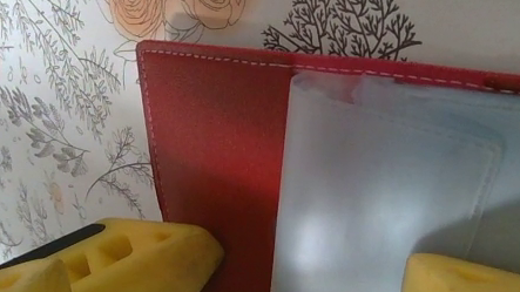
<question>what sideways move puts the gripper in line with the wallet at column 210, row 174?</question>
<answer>Should be 0.007 meters left.</answer>
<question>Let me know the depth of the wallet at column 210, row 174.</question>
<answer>0.141 meters.</answer>
